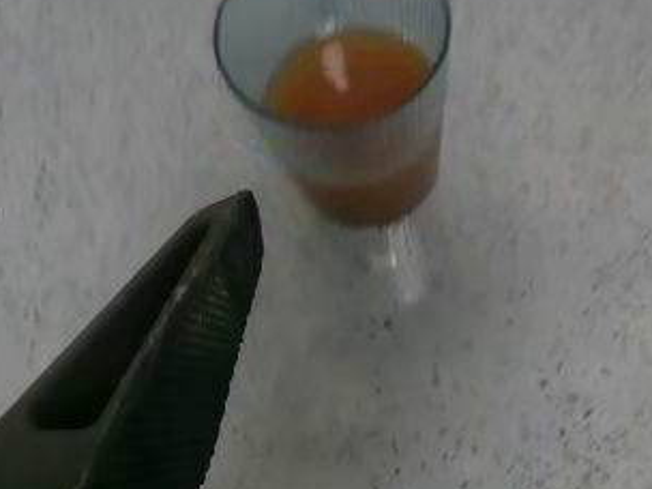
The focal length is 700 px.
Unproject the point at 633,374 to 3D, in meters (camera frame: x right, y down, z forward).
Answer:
(0.136, 0.058, 0.288)

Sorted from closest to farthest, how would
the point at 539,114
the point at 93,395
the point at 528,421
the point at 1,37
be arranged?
1. the point at 93,395
2. the point at 528,421
3. the point at 539,114
4. the point at 1,37

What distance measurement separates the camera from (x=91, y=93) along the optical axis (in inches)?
15.39

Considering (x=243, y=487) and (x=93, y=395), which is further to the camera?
(x=243, y=487)

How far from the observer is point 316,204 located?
322 millimetres

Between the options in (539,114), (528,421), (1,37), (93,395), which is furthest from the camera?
(1,37)

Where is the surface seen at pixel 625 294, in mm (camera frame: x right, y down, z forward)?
(138, 23, 301)

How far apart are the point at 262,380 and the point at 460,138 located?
151mm

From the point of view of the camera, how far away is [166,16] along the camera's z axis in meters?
0.401

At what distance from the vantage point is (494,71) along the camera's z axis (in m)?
0.355

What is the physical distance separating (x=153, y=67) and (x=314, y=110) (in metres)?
0.141

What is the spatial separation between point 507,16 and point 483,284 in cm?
15.3

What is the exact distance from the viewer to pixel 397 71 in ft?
0.928

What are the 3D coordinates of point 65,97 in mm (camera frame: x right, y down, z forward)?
(-132, -77, 392)

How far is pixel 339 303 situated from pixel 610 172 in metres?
0.146

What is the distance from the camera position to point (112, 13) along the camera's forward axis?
40.7 centimetres

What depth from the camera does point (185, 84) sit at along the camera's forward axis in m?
0.383

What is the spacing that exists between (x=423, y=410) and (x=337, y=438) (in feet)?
0.127

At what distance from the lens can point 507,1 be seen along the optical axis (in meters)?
0.368

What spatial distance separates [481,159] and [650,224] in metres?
0.088

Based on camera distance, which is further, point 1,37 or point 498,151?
point 1,37

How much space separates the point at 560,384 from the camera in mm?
293
